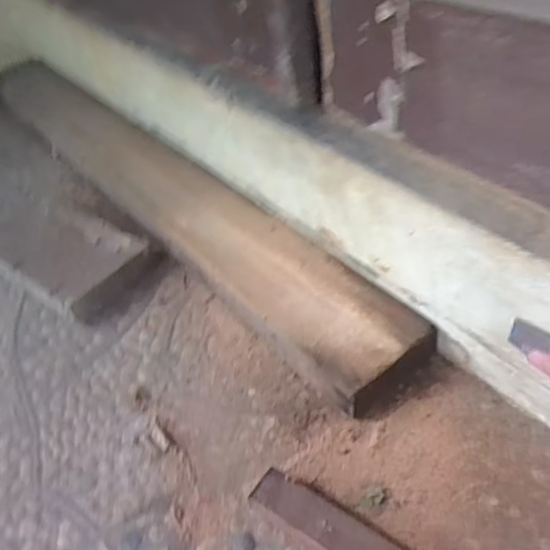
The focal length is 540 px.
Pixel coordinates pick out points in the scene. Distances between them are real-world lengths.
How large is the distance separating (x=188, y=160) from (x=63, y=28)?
29.8 cm

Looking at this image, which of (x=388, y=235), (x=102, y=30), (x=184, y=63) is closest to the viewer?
(x=388, y=235)

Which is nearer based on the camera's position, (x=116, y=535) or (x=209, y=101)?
(x=116, y=535)

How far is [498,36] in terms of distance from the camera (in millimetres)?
295

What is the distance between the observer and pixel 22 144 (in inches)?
33.55

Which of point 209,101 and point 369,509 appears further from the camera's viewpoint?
point 209,101

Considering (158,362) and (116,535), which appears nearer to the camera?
(116,535)

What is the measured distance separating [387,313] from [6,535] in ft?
1.116

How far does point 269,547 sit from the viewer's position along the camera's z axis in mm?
375

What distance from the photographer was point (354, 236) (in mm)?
468

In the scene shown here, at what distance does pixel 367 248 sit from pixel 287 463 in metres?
0.188

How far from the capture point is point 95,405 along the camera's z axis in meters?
0.488

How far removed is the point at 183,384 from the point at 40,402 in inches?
5.12

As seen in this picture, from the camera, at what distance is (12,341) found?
555 mm

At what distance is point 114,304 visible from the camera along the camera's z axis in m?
0.562

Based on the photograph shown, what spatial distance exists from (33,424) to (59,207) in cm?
29.8

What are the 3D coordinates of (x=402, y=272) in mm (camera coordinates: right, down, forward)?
(105, -2, 445)

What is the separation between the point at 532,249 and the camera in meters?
0.310

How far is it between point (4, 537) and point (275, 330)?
0.257 meters

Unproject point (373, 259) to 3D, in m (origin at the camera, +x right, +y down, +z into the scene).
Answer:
(0.085, -0.013, 0.466)

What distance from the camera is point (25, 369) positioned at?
0.524m

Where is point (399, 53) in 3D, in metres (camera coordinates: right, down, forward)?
(0.081, -0.144, 0.354)

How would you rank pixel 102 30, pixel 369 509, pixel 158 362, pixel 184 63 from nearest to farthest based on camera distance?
pixel 369 509
pixel 158 362
pixel 184 63
pixel 102 30
